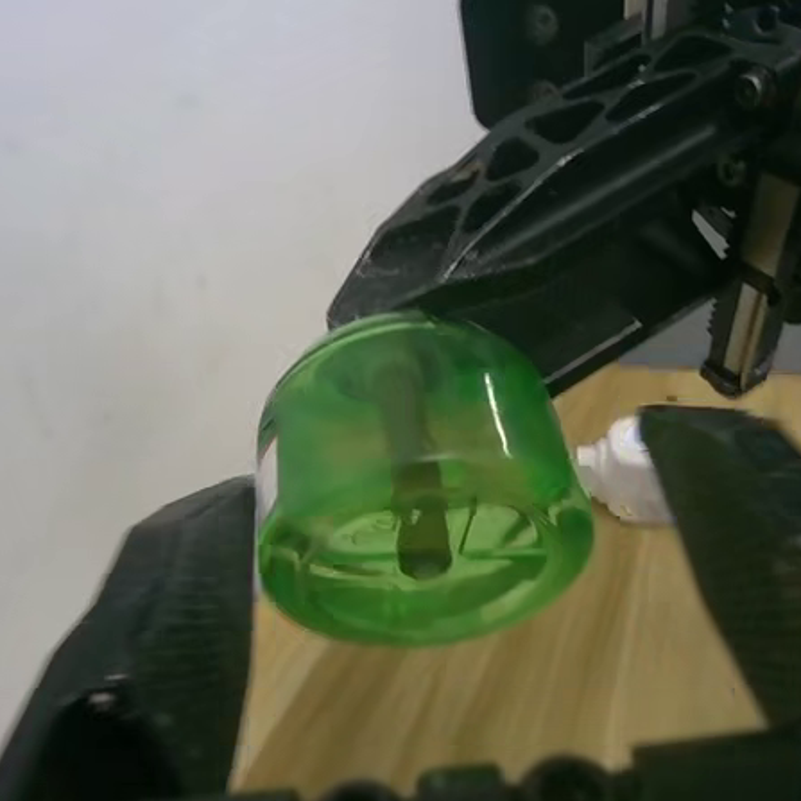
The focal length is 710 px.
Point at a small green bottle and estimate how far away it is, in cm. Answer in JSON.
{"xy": [423, 506], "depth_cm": 8.9}
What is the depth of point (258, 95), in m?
0.38
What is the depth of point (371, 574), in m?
0.10
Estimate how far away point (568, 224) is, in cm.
9.2
